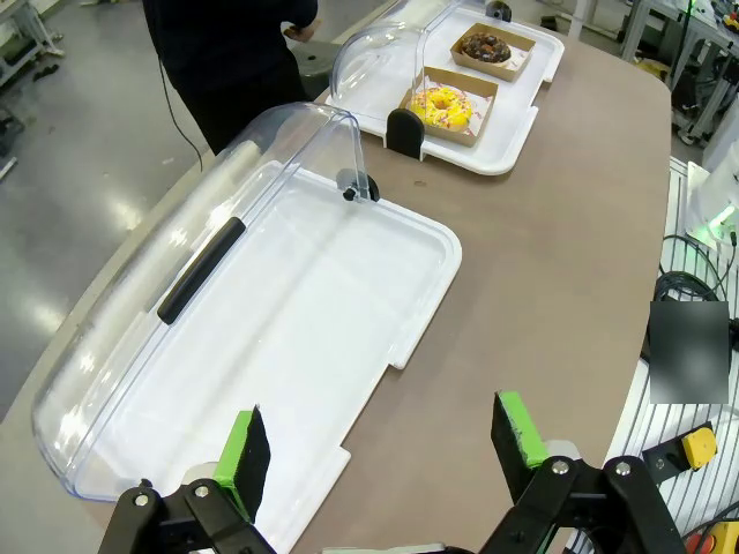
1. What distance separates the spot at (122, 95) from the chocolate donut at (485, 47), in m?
2.591 metres
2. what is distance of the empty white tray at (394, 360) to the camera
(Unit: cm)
42.4 centimetres
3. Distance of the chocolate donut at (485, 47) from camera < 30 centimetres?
Nope
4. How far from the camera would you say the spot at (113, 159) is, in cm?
197.7 centimetres
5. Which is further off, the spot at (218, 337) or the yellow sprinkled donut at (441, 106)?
The yellow sprinkled donut at (441, 106)
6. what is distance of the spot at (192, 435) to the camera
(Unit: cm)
41.4 centimetres
